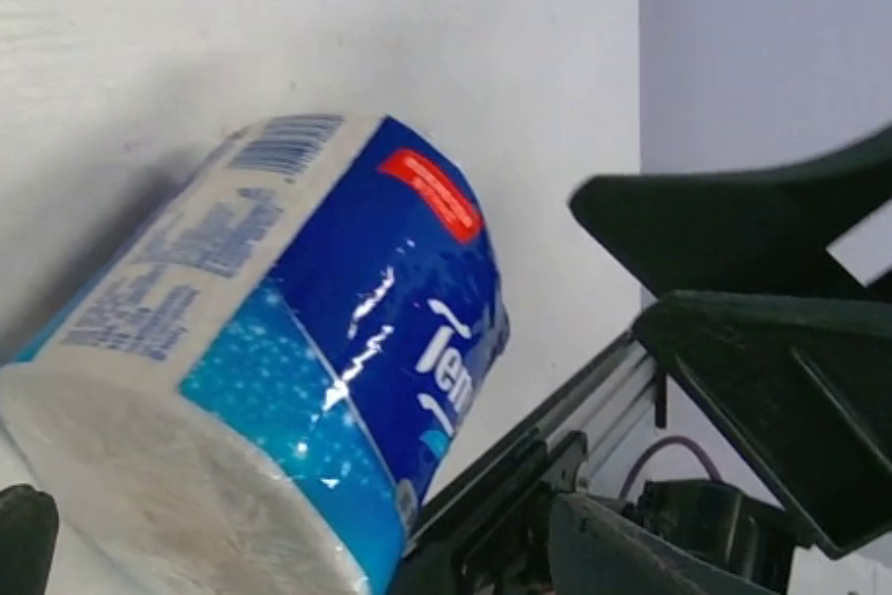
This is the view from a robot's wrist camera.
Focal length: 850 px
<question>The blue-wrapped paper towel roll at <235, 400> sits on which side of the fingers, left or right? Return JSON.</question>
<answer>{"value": "left"}</answer>
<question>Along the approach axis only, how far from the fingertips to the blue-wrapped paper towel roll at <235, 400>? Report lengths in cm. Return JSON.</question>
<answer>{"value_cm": 3.2}</answer>
